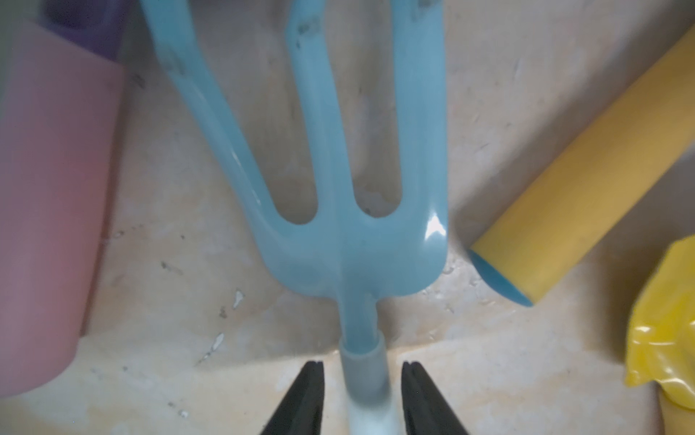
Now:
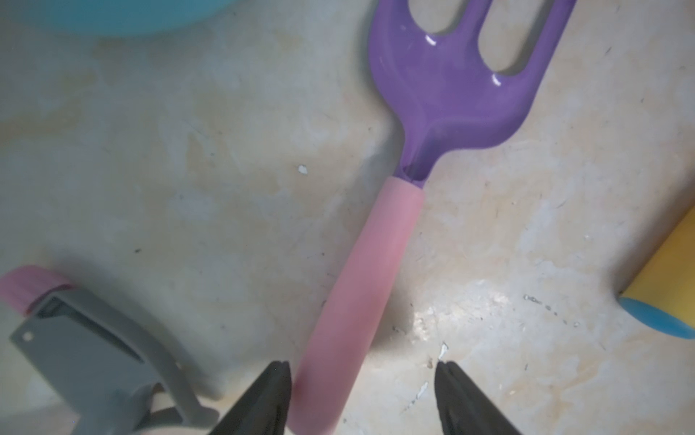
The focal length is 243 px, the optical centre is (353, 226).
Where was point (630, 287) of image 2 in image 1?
[480, 239]
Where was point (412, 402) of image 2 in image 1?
[207, 355]
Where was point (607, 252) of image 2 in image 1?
[459, 186]
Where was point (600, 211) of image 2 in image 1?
[450, 126]
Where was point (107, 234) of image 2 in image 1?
out of view
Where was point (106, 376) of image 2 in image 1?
out of view
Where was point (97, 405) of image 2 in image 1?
out of view
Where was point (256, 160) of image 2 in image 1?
out of view
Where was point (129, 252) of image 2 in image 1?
out of view
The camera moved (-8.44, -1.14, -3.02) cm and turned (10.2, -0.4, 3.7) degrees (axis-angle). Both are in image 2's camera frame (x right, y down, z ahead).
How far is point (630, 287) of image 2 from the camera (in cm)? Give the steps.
Same point in image 1: (480, 239)
Lens distortion: small
With the camera's turn undone = (480, 239) rotated by (-10.2, 0.4, -3.7) degrees = (487, 275)
Shift in x = 487 - 630 = -143 px
Pixels from centre = 487 - 353 = 134 px
Depth = (focal length * move right - pixels from centre * move ahead) / shift = (243 * (-8.44) - 134 * (-3.02)) / (-143) = (-2050.92 - (-404.68)) / (-143) = -1646.24 / (-143) = 11.5 cm
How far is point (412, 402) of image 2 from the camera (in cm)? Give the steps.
Same point in image 1: (207, 355)
Lens distortion: small, but non-square pixels can throw off triangulation
Estimated depth: about 12.0 cm
